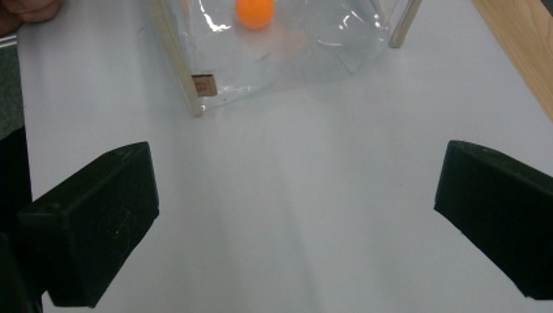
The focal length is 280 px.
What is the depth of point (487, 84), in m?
0.290
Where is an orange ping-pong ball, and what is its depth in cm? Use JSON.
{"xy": [258, 18], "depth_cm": 31.3}
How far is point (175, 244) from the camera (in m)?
0.249
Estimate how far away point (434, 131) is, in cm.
27.7
